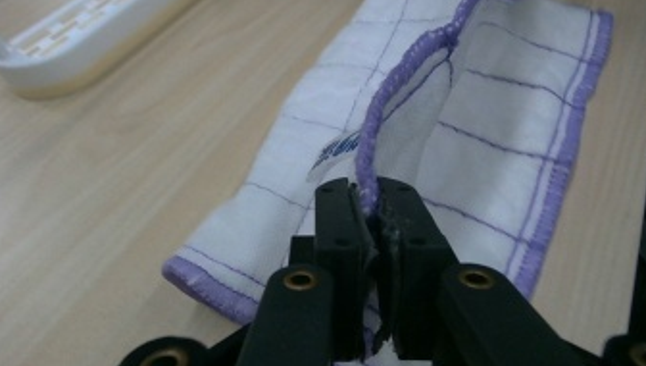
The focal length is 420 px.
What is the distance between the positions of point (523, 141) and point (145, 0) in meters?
0.245

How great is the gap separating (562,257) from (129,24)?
0.276 m

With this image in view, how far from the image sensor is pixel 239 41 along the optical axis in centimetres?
27.5

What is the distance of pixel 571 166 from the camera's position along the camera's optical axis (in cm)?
19.2

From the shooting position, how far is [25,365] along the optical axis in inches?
6.11

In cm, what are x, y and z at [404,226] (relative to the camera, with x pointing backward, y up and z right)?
(-7.9, -0.8, 1.6)

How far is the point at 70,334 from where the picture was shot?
0.530 feet

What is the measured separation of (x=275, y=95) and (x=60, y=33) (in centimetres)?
15.8

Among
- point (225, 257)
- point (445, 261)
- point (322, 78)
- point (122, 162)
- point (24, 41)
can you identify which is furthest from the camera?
point (24, 41)

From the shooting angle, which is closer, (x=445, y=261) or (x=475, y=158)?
(x=445, y=261)

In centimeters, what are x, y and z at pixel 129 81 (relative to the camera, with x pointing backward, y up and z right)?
(-25.7, 6.2, -11.9)

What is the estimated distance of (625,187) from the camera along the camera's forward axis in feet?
0.601

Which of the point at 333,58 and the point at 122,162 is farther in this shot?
the point at 333,58

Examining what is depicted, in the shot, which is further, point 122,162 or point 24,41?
point 24,41

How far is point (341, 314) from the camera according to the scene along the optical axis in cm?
7.5

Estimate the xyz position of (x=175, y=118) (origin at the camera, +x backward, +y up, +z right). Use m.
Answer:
(-0.234, 0.036, -0.082)

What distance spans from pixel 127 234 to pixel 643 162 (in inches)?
9.43

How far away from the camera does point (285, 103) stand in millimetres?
234

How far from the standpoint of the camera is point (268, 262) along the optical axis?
6.85 inches

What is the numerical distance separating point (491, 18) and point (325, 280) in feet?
0.793

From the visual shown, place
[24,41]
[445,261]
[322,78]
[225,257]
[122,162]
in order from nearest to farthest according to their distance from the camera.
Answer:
[445,261]
[225,257]
[122,162]
[322,78]
[24,41]

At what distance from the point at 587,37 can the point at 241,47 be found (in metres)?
0.209

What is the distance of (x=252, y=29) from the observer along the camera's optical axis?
0.283 metres
